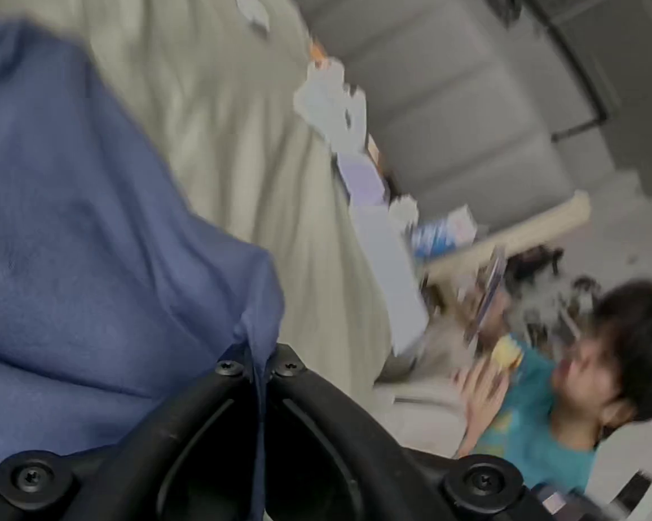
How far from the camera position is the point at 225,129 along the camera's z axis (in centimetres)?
23.1

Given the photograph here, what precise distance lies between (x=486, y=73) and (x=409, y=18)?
0.615 feet

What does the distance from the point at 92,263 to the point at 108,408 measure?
0.058 m

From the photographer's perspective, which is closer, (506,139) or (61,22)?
(61,22)

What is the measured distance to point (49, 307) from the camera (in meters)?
0.089

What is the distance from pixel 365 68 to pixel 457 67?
0.622 ft

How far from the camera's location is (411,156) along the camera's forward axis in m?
0.604

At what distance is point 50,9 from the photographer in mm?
111

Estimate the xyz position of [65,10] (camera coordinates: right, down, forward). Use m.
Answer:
(-0.174, -0.170, 0.121)

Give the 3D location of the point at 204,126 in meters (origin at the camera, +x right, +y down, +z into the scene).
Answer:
(-0.089, -0.099, 0.211)

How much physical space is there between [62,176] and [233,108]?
18.1 centimetres

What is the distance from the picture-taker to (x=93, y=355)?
97 millimetres

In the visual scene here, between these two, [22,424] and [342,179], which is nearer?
[22,424]

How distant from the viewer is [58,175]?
0.100m

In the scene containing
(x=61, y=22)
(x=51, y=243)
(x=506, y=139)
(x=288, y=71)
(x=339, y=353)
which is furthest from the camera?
(x=506, y=139)

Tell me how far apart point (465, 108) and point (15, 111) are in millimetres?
646

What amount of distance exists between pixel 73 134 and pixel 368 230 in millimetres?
348

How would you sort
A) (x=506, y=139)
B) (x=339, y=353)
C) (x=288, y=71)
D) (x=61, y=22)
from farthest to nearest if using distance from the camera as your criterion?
1. (x=506, y=139)
2. (x=288, y=71)
3. (x=339, y=353)
4. (x=61, y=22)

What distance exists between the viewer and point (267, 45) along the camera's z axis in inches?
14.48

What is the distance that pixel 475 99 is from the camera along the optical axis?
523 mm

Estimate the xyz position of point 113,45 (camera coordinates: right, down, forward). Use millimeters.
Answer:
(-144, -149, 153)

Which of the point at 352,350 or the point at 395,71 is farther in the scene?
the point at 395,71

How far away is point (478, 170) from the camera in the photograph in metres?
0.563
